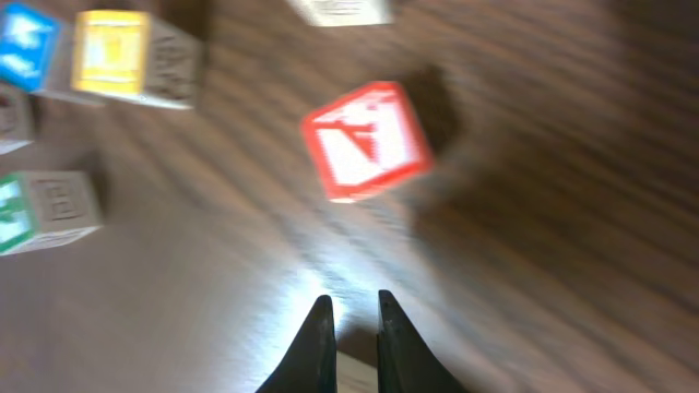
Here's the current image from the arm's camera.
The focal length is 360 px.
**Question:** how do i move the hand so it points straight at the cube at <363, 132>, left/right and up/down
**Answer:** Right: 0.2in; up: 1.8in.

**Question:** Could you estimate how far the cube at <363, 132> is from the camera?
**Answer:** 4.1in.

